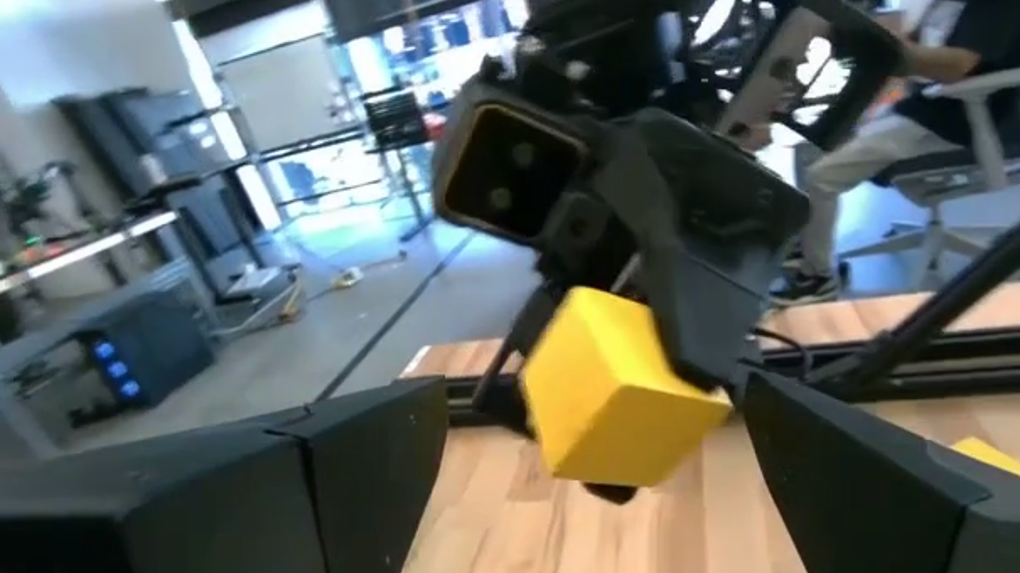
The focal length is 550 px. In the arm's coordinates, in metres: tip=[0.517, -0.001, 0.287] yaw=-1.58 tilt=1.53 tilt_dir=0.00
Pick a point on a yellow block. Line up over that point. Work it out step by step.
Yellow block: pixel (624, 417)
Spot straight below the gripper: (595, 399)
Offset right in the image ~ 0.005 m
Offset up in the image ~ -0.006 m
Image right, in the arm's axes = (cos(yaw), sin(yaw)) = (cos(-1.58), sin(-1.58)) = (-0.009, -1.000)
Image up, in the arm's axes = (-sin(yaw), cos(yaw)) = (1.000, -0.009)
Move = offset right * image right + offset up * image up = 0.005 * (-0.009, -1.000) + (-0.006) * (1.000, -0.009) = (-0.006, -0.005) m
Goal = tip + move = (0.517, -0.001) + (-0.006, -0.005) = (0.511, -0.006) m
Distance to move = sqrt((-0.006)**2 + (-0.005)**2) = 0.008 m
Already lined up (within 0.02 m)? 0.008 < 0.02, so yes
